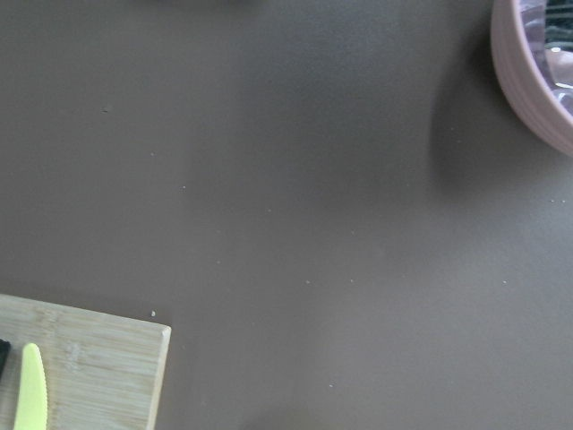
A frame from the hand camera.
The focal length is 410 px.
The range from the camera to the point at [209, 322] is 0.313 m.
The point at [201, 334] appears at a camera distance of 0.313 m.
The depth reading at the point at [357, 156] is 0.312 m.
